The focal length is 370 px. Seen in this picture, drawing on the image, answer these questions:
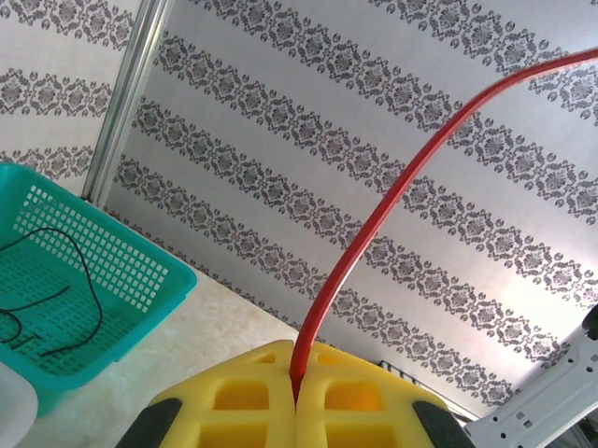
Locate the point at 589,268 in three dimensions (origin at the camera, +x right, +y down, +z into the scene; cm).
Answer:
(52.6, 7.3, 64.5)

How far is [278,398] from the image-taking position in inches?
2.56

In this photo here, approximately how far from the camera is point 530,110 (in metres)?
0.598

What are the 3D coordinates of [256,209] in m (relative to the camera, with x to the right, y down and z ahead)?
(-0.074, -0.036, 0.755)

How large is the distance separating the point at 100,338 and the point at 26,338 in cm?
8.2

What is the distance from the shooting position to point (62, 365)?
43.1 centimetres

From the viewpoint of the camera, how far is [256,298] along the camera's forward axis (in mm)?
809

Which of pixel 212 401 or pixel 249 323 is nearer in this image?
pixel 212 401

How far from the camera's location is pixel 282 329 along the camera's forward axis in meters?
0.706

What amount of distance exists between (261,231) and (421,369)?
443 mm

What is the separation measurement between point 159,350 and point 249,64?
51.4 cm

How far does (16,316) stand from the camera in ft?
1.472

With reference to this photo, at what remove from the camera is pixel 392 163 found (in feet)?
2.201

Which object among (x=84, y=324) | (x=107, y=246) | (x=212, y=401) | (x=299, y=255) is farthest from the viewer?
(x=299, y=255)

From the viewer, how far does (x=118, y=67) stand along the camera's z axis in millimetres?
692

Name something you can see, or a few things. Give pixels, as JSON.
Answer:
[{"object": "red cable", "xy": [374, 225]}]

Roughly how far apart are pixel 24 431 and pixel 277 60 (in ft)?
2.054

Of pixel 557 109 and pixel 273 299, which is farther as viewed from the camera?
pixel 273 299
